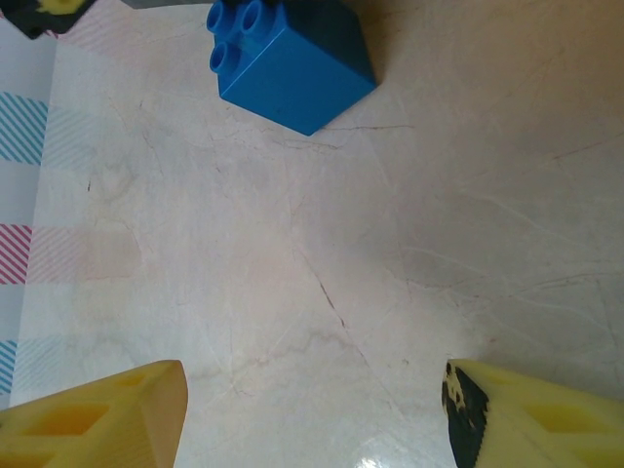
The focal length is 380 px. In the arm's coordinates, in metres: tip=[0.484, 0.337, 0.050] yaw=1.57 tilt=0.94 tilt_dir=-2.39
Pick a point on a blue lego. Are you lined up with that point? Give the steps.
Blue lego: pixel (291, 62)
Spot straight below the gripper: (383, 363)
Offset right in the image: about -0.003 m
Offset up in the image: about 0.085 m
Image right, in the arm's axes = (cos(yaw), sin(yaw)) = (cos(1.57), sin(1.57)) = (0.001, 1.000)
Image up, in the arm's axes = (-sin(yaw), cos(yaw)) = (-1.000, 0.001)
Move = offset right * image right + offset up * image up = -0.003 * (0.001, 1.000) + 0.085 * (-1.000, 0.001) = (-0.085, -0.003) m
Target = tip + move = (0.484, 0.337) + (-0.085, -0.003) = (0.399, 0.334) m
Length of the move = sqrt((-0.085)^2 + (-0.003)^2) = 0.085 m
Lined up (within 0.02 m)? 0.085 >= 0.02, so no
